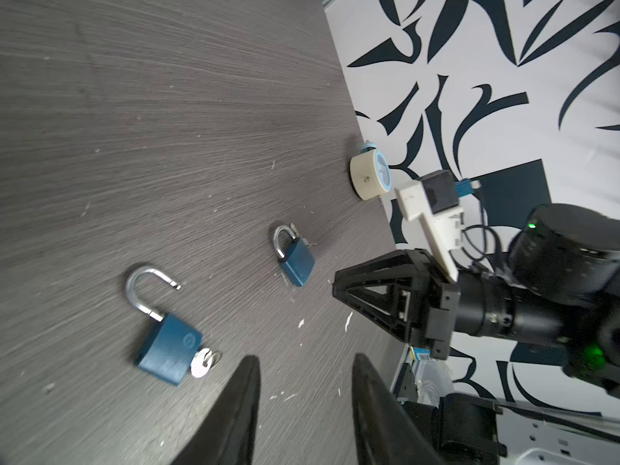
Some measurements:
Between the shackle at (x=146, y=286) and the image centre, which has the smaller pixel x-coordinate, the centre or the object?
The object
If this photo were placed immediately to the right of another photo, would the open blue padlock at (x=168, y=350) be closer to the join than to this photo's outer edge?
Yes
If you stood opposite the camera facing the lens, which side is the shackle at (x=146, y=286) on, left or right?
Right
